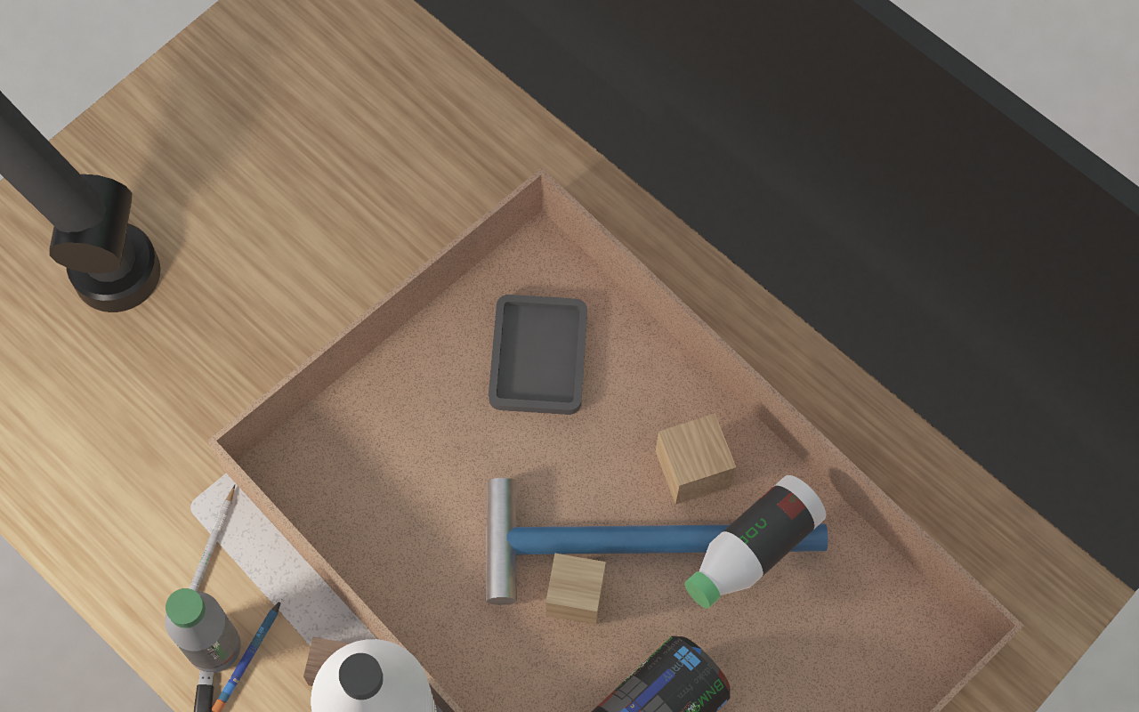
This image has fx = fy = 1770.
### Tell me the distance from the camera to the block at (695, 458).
1.57 metres.

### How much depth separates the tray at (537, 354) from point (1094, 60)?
1.23 metres.

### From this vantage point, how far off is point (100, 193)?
1.59 metres.

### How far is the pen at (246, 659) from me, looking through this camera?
1.55 metres.

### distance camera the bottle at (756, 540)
1.52 metres.

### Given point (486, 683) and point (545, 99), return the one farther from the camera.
Point (545, 99).

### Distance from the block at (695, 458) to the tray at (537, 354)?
0.19 metres.

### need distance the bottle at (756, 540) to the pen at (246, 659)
0.46 metres.

